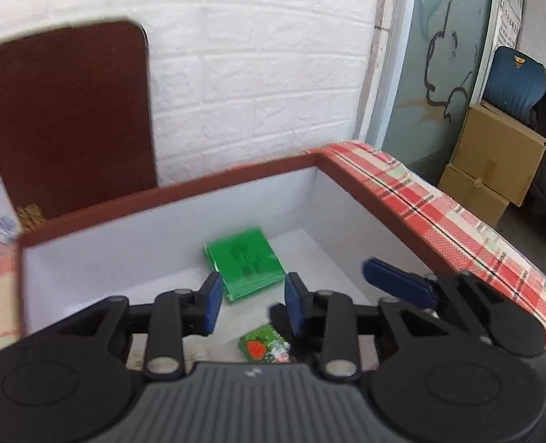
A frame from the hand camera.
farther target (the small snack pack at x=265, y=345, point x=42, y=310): the small snack pack at x=265, y=345
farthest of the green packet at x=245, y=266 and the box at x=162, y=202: the green packet
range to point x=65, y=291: 8.5 inches
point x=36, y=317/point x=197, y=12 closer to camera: point x=36, y=317
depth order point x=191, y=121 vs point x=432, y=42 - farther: point x=432, y=42
